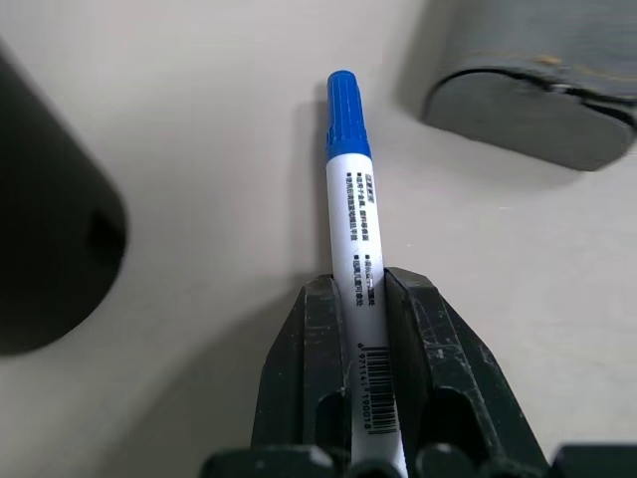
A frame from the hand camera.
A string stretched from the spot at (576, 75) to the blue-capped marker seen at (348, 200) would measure 2.6 inches.
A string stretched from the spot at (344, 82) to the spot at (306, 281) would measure 2.4 inches.
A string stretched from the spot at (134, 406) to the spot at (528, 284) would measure 4.3 inches.
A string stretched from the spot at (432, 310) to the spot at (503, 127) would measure 2.6 inches.
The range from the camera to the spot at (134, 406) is 3.8 inches.
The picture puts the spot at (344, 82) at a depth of 4.6 inches.
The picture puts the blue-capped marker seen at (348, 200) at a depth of 4.0 inches.
